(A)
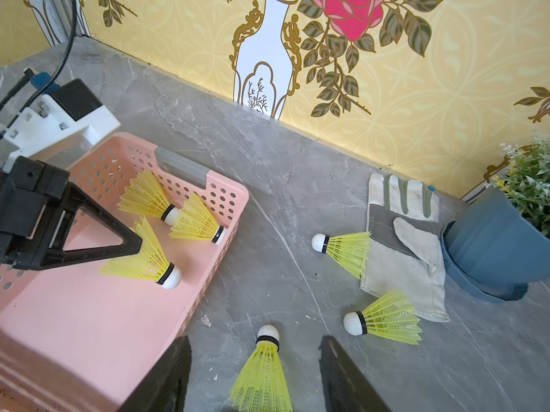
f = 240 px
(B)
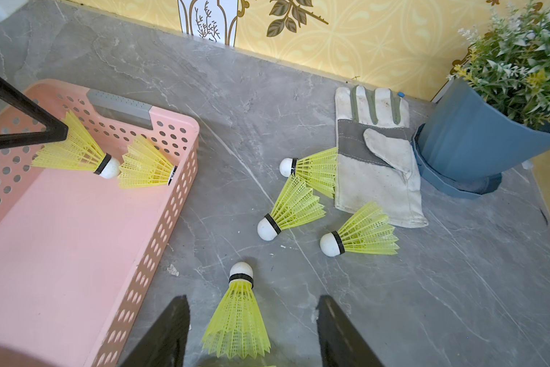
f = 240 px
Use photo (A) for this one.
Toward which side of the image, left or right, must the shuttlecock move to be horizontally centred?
left
